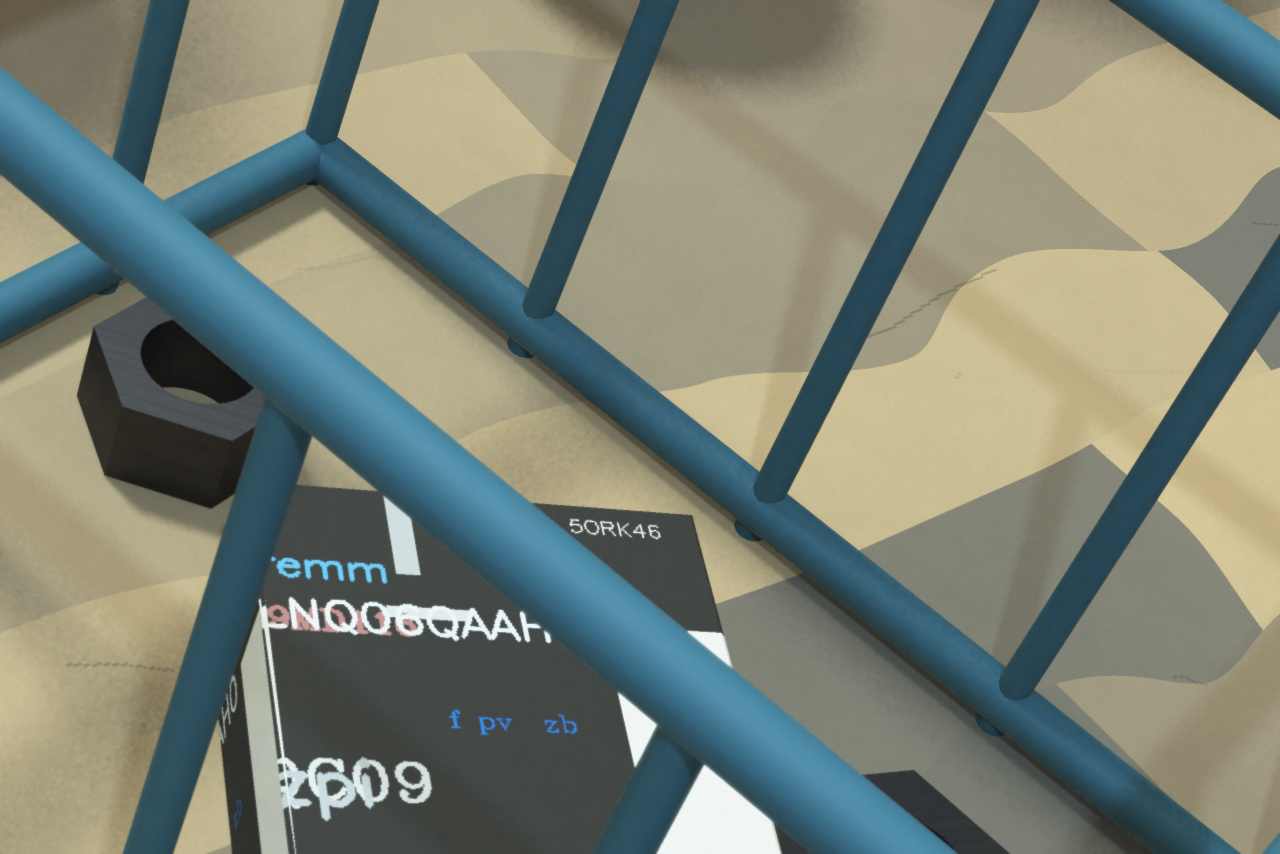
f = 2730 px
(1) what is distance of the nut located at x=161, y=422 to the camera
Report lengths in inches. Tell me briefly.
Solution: Around 17.5 in.
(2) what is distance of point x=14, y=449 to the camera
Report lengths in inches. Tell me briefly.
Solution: Around 17.8 in.
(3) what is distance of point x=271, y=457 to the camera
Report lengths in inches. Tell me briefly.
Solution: Around 11.6 in.
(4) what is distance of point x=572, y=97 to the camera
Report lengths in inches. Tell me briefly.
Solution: Around 22.4 in.
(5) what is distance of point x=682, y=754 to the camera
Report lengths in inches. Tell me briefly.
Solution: Around 10.8 in.
